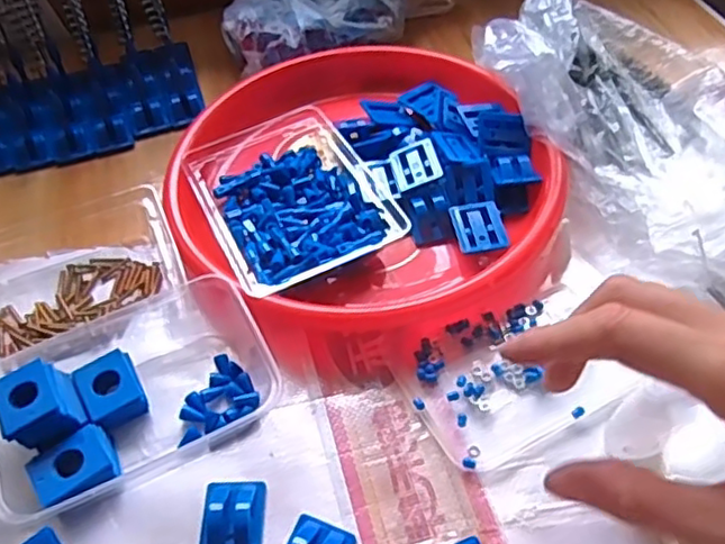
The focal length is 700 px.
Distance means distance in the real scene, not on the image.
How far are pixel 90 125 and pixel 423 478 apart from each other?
43.2 cm

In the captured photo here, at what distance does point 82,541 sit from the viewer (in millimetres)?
403

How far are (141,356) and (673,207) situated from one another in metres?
0.384

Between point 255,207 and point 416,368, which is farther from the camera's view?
point 255,207

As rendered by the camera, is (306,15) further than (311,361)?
Yes

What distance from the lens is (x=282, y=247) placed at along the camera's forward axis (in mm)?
497

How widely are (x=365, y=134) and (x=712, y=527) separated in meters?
0.434

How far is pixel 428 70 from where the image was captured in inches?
24.42

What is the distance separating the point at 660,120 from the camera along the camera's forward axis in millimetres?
564

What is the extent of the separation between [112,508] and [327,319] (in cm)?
17.3

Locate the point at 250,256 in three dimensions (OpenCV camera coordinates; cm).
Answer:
(-8.0, -1.1, 49.4)

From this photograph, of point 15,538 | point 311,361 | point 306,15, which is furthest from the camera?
point 306,15

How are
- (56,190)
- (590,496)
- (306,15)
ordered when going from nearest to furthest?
1. (590,496)
2. (56,190)
3. (306,15)

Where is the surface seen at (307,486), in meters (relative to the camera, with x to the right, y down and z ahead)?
(-0.032, 0.124, 0.414)

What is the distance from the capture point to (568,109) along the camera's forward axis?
499 millimetres

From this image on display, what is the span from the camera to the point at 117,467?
419 mm

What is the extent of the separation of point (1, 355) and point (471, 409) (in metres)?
0.319

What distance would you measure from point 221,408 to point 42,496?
10.9cm

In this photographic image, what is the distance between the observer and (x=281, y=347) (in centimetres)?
47.4

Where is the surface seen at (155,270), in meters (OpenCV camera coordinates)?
(-0.155, -0.002, 0.524)

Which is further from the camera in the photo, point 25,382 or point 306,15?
point 306,15

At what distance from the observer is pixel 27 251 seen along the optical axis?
1.789 feet

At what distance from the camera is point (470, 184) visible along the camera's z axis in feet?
1.747
